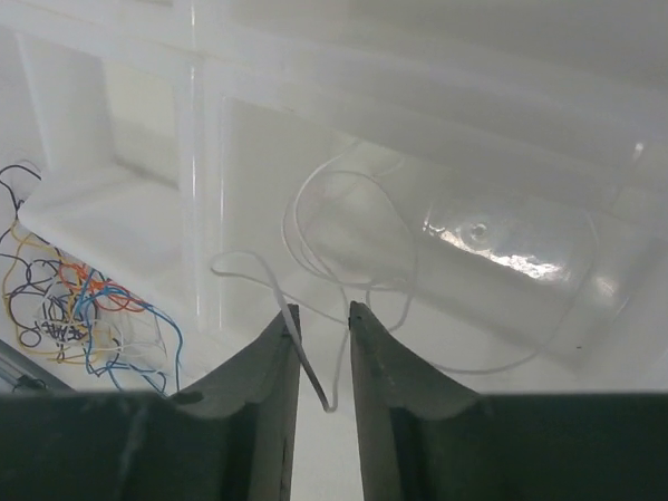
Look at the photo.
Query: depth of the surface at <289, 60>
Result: 12.6 centimetres
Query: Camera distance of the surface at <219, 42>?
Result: 13.2 centimetres
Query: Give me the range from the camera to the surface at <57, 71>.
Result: 24.7 centimetres
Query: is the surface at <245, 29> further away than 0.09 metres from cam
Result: Yep
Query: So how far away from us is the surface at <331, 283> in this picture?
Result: 24.1 centimetres
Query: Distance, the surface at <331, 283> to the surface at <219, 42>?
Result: 14.0 centimetres
